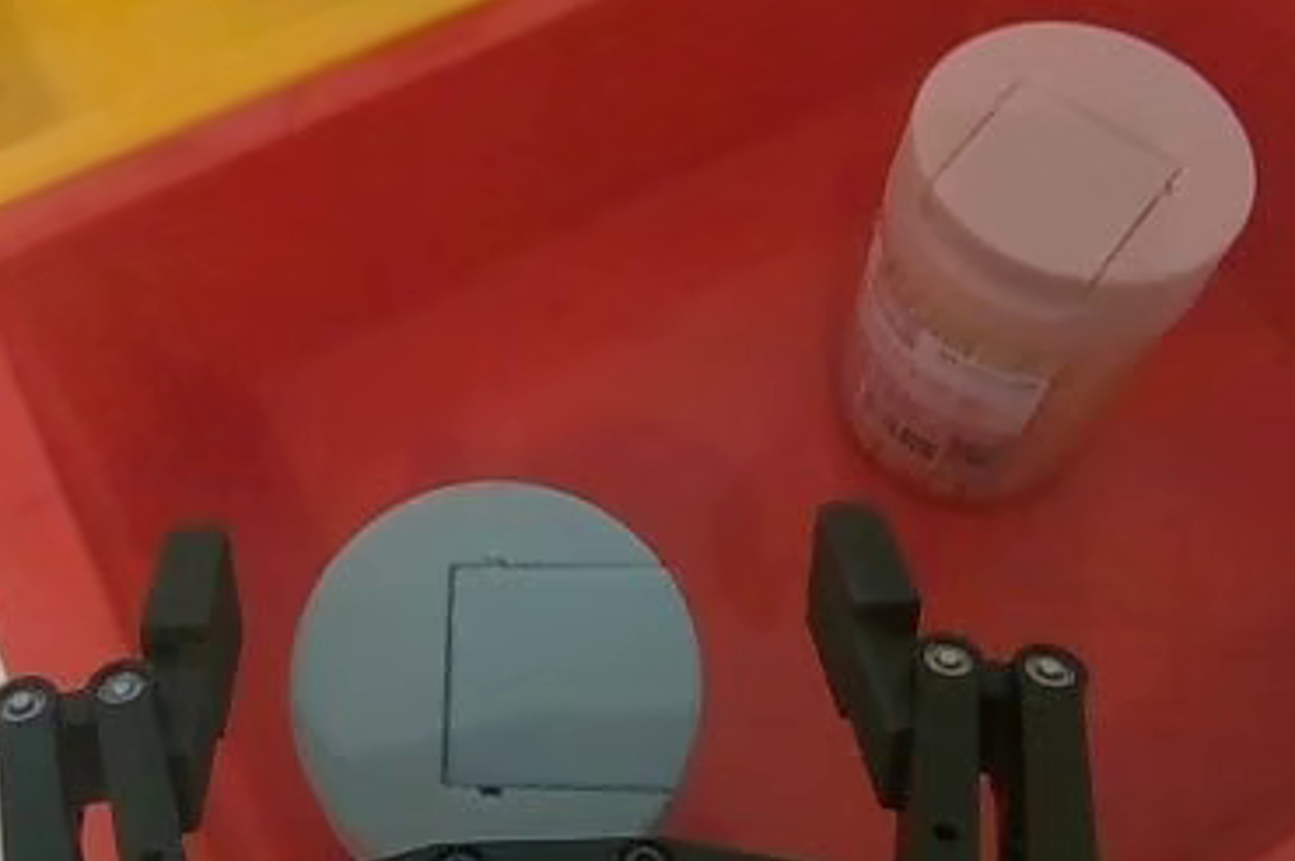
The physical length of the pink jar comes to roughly 3.3 inches.
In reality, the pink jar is 1.8 inches wide.
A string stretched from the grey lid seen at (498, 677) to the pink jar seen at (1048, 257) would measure 3.8 inches.
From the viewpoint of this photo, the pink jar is 7.5 inches away.
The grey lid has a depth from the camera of 6.3 inches.
